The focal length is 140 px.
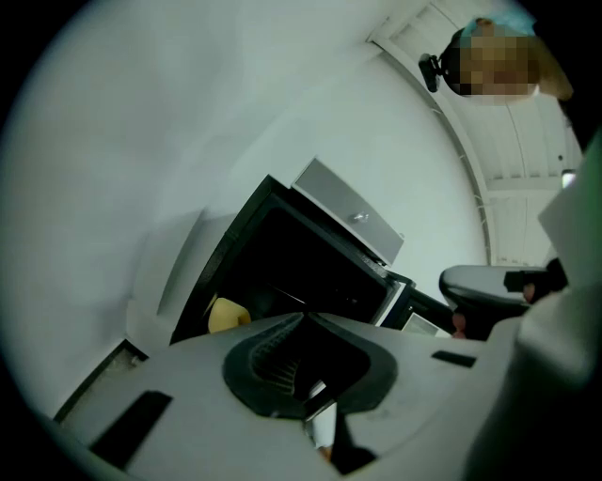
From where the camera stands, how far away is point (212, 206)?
0.454m

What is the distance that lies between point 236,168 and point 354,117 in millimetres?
630

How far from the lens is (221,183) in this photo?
0.442 m

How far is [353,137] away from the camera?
22.52 inches

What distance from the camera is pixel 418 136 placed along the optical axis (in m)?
0.702

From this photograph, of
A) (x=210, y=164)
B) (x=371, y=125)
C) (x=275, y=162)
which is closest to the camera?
(x=210, y=164)

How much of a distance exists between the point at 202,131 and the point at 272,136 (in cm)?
25.3

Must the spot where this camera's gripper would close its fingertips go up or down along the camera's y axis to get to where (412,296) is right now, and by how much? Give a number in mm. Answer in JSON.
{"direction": "down", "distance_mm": 62}

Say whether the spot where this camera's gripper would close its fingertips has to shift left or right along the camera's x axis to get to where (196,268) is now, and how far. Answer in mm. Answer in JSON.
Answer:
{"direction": "left", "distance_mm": 418}

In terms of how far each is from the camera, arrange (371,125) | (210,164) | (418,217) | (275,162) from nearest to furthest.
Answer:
(210,164)
(275,162)
(371,125)
(418,217)

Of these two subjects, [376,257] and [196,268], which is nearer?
[376,257]

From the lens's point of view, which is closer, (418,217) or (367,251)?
(367,251)

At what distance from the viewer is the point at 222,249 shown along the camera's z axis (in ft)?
0.616

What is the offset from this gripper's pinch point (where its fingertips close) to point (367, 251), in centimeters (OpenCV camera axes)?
(11.5, -3.4, 14.5)

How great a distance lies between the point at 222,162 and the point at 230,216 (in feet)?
0.641

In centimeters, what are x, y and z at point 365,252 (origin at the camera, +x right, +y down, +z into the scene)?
(12.0, 2.2, 25.8)

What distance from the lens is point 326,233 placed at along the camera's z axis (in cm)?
23.5

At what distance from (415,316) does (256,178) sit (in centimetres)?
62.0

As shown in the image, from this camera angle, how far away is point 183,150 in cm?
32.5

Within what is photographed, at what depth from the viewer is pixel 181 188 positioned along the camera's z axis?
0.387m

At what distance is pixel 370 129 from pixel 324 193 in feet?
2.346

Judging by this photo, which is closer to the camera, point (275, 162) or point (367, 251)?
point (367, 251)

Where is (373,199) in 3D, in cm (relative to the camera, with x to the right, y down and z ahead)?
(32.8, -19.1, 59.8)

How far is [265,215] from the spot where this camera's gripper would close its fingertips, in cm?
14.4

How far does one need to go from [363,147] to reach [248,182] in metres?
0.562

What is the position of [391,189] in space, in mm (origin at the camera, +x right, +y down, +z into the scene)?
(453, -264, 629)

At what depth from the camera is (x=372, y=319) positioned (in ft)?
0.905
